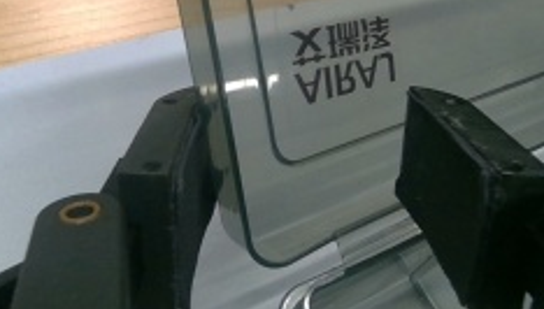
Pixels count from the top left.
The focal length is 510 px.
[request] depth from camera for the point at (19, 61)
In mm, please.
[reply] 176 mm
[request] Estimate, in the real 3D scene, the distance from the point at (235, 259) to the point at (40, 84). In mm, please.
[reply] 78 mm
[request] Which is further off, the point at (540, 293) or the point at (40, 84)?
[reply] The point at (40, 84)
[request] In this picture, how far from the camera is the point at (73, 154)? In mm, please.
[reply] 138 mm
